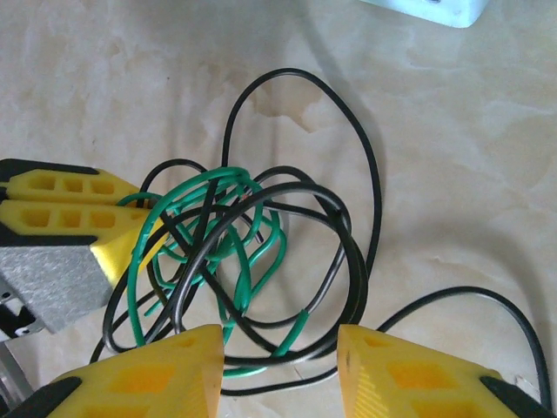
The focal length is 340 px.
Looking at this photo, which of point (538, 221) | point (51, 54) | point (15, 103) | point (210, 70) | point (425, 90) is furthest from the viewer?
point (15, 103)

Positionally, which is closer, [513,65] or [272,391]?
[513,65]

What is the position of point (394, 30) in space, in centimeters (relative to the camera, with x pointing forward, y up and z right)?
(15.0, 8.1, 5.1)

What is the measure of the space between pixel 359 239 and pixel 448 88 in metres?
0.073

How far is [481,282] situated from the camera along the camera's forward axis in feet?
0.428

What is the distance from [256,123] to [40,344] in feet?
0.800

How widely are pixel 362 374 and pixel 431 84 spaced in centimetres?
12.2

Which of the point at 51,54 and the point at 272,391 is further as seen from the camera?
the point at 51,54

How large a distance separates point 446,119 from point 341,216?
0.212ft

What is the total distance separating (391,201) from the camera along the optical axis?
148 millimetres

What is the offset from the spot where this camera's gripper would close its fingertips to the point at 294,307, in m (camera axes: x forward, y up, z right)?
(0.073, -0.011, 0.007)

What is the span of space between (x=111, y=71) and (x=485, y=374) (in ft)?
0.889

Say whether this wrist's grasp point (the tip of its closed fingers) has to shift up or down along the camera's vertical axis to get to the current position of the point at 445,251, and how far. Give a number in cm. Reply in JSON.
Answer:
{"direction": "up", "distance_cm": 2.0}

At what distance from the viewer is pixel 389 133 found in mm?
150

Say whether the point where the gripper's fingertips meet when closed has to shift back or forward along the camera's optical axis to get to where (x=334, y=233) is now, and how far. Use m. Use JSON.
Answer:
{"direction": "forward", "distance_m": 0.066}

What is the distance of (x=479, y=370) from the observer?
6.6 cm

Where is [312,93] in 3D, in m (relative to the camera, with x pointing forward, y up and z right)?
(0.168, 0.058, 0.016)

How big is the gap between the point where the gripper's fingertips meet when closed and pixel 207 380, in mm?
25

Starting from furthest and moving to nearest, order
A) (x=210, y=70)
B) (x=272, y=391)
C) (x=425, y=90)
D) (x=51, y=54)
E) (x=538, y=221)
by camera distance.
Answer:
(x=51, y=54) > (x=210, y=70) > (x=272, y=391) > (x=425, y=90) > (x=538, y=221)

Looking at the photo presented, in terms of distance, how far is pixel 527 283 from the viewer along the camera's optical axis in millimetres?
124

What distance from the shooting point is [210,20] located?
0.201 meters

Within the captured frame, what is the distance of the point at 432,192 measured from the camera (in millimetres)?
140

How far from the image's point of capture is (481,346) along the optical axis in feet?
0.424

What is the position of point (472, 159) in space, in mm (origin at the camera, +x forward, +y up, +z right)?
(134, 21, 76)

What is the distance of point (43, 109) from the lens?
0.280 meters

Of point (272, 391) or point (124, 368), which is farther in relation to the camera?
point (272, 391)

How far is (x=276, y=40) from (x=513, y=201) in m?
0.134
